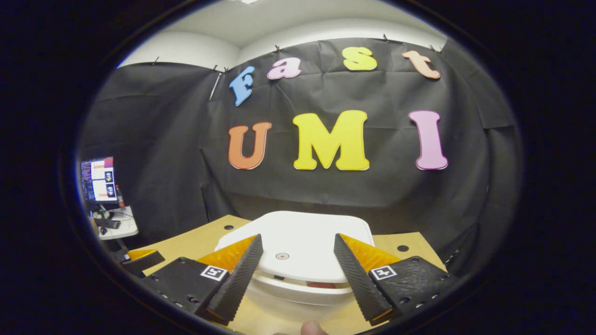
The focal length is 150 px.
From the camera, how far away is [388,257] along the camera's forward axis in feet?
0.26

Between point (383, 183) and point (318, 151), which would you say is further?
point (318, 151)

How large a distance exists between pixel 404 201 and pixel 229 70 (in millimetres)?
1630

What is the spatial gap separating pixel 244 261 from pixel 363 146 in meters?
0.61

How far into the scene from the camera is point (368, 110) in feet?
1.81

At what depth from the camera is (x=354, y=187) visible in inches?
23.28

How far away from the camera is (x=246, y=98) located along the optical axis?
0.81 meters

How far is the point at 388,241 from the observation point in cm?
50.3

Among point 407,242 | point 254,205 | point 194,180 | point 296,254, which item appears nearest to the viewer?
point 296,254

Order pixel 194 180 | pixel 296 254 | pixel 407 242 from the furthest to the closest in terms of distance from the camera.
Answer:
1. pixel 194 180
2. pixel 407 242
3. pixel 296 254

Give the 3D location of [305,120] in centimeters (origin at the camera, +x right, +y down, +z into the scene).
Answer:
(2.9, -27.8, 66.5)

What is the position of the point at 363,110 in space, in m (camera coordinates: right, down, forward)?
(0.286, -0.314, 0.560)

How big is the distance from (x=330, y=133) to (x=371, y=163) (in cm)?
22.7

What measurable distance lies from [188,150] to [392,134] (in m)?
1.25

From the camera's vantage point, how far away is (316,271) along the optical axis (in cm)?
10.4

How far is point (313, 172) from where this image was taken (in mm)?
666

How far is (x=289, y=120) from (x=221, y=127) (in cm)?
53.0

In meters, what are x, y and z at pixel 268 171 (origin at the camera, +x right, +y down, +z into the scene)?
(-0.156, -0.002, 0.751)

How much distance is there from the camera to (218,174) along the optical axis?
0.89 metres

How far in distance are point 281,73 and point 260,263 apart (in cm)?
99.4

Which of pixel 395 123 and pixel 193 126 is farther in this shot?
pixel 193 126

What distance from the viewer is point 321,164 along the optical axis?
64.8 centimetres

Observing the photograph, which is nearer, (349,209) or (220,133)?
(349,209)
